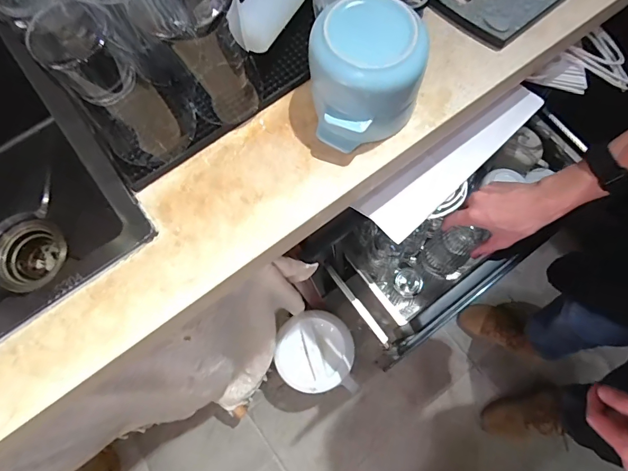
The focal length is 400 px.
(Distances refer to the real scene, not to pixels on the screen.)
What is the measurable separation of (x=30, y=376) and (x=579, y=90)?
0.67m

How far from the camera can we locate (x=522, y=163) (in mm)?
669

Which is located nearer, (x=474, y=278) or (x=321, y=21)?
(x=321, y=21)

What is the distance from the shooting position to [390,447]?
1.01 m

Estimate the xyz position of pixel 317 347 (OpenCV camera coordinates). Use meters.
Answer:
(0.010, 0.242, 0.851)

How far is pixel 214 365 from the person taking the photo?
61.1 centimetres

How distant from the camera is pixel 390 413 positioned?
40.80 inches

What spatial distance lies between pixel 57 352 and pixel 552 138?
759mm

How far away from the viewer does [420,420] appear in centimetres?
103.0

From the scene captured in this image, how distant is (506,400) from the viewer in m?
0.99

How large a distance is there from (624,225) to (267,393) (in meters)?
0.90

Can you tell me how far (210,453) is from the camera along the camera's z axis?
102.6 cm

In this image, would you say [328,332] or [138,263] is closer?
[138,263]

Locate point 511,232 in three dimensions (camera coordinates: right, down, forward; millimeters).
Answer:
(242, -3, 467)

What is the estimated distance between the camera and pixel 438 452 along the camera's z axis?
1.01 metres

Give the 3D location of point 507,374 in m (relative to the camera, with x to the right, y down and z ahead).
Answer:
(0.519, 0.373, 1.015)

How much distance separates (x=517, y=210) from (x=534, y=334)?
21.17 inches

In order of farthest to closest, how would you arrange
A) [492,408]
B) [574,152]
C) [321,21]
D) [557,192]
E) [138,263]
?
[492,408], [574,152], [557,192], [138,263], [321,21]

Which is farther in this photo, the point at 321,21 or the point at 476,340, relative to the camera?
the point at 476,340

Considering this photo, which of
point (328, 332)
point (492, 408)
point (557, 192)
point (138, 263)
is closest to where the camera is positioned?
point (138, 263)

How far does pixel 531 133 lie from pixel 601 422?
1.626ft

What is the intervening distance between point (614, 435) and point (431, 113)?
34.2cm

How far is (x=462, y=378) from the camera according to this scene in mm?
1024
